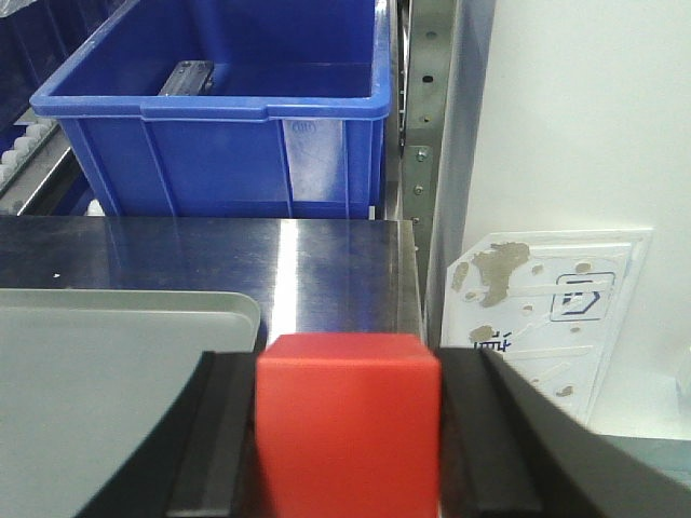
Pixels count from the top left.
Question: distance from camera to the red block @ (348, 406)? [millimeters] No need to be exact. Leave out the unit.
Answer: 93

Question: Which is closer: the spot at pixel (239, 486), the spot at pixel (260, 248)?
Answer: spot at pixel (239, 486)

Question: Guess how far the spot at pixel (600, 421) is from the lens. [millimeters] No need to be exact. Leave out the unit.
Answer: 1111

